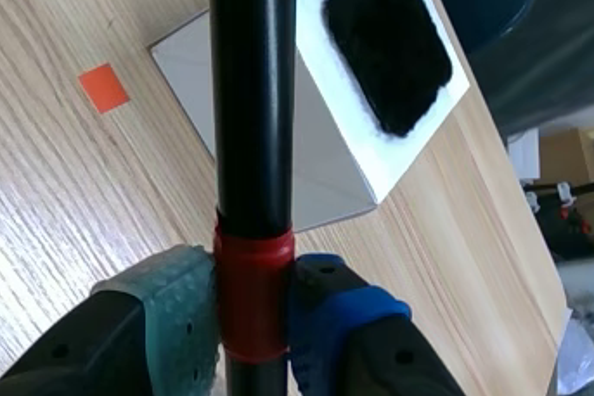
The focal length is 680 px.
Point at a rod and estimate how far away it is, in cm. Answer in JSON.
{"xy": [255, 73], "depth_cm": 9.7}
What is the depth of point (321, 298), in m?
0.10
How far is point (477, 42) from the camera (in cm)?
64.8
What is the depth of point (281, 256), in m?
0.11
